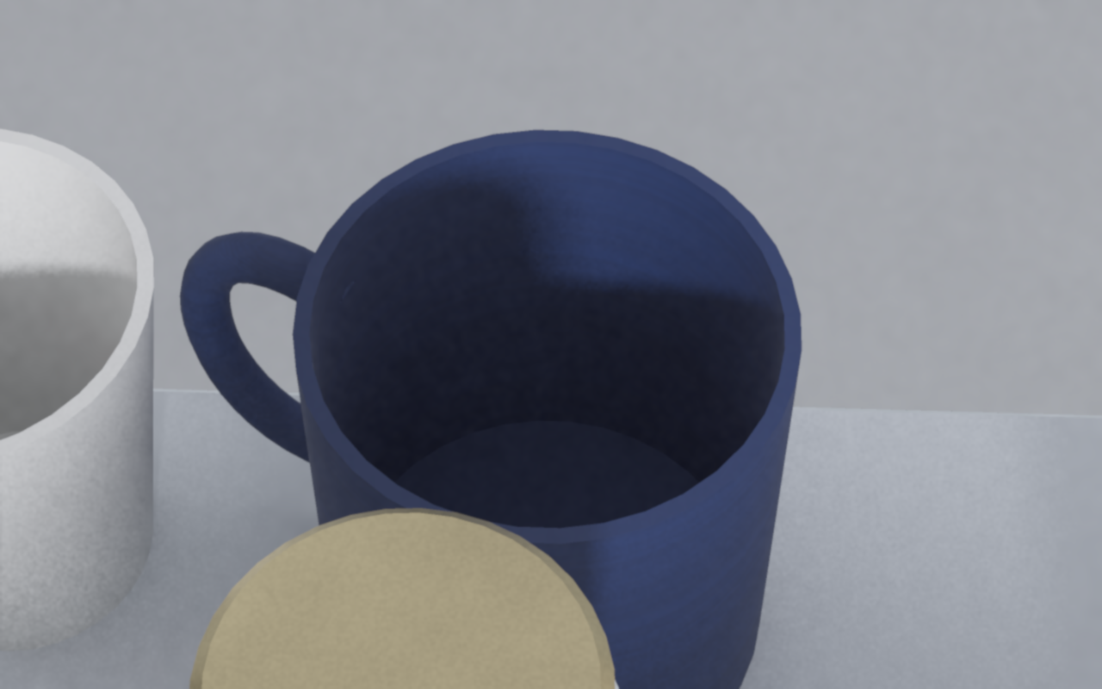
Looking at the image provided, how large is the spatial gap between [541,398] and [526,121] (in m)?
0.973

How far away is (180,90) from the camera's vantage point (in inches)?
58.70

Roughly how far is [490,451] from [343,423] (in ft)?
0.183

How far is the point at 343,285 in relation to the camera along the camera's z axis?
442mm

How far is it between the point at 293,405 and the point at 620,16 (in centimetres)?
106.2

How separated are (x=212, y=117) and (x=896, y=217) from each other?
0.426 meters

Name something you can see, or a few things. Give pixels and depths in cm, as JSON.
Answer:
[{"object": "mug", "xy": [543, 375], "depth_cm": 50.8}]

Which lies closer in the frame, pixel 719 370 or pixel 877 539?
pixel 719 370

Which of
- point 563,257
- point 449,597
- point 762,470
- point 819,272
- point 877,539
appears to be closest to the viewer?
point 449,597

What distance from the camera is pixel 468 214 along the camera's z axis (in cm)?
45.8

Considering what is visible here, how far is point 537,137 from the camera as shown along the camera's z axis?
446mm

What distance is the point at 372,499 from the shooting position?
405 millimetres

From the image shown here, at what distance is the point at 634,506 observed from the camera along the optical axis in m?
0.510

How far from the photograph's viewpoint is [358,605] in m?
0.330

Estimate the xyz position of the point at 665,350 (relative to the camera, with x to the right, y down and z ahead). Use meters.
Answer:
(0.024, 0.001, 0.487)

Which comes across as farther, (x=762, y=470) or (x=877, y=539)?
(x=877, y=539)

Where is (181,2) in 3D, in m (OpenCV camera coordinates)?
(-0.239, -0.221, 1.534)

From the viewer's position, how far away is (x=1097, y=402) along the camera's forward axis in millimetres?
1356
